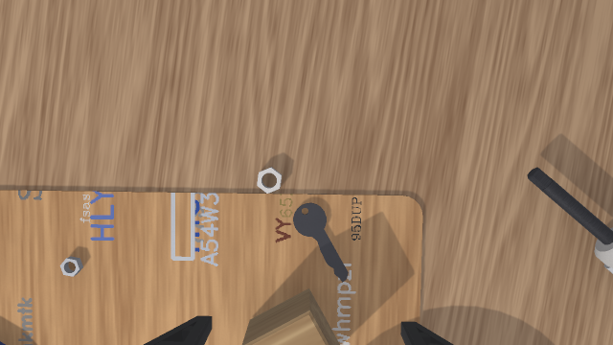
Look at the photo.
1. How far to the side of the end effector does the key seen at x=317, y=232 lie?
Right by 5 millimeters.
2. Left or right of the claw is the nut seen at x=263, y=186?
Left.
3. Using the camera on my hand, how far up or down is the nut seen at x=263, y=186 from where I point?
Up by 32 millimeters.
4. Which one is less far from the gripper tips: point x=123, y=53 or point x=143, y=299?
Point x=143, y=299.
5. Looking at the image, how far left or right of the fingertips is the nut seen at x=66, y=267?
Left by 137 millimeters.
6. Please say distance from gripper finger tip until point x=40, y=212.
191 millimeters.
